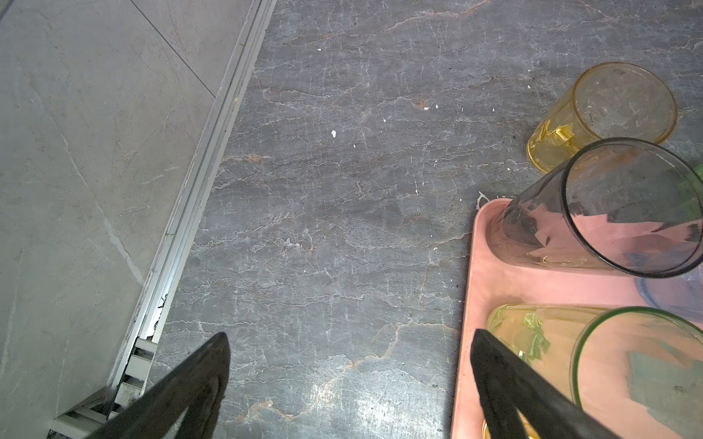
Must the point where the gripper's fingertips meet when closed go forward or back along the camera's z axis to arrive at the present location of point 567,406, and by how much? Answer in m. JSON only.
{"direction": "back", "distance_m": 0.036}

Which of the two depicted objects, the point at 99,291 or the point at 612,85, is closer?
the point at 612,85

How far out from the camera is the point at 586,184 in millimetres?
198

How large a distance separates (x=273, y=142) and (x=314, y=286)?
19.1 centimetres

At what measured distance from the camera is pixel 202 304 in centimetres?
30.1

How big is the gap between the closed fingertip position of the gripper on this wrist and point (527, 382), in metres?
0.056

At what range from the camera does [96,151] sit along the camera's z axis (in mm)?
273

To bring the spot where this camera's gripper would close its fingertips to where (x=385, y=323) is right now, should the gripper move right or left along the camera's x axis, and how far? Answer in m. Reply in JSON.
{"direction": "right", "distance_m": 0.039}

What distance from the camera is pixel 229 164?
342mm

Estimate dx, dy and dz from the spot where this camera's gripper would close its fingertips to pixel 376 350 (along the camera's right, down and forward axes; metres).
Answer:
(0.028, 0.095, 0.177)

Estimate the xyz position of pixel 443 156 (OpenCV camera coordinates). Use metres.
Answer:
(0.118, -0.063, 0.316)

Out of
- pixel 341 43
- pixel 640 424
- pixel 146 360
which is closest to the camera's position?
pixel 640 424

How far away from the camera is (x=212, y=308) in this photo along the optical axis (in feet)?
0.979

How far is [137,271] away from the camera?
1.144 feet

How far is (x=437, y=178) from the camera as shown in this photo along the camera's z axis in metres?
0.310

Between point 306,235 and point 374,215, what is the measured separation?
0.087m

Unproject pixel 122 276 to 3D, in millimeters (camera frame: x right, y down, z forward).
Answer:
(-307, 86, 330)

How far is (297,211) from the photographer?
0.317 metres

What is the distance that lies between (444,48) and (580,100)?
190mm

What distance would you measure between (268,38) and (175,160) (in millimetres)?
228

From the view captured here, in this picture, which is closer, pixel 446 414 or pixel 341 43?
pixel 446 414

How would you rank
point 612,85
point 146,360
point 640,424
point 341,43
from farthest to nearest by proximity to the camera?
point 341,43 > point 146,360 > point 612,85 > point 640,424

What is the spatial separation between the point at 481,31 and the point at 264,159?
0.356 meters

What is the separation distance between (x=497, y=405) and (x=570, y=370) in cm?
9.5

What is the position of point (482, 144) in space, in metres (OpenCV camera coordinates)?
(0.168, -0.077, 0.316)

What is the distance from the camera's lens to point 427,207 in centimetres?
30.3

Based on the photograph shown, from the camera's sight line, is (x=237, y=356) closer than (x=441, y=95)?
Yes
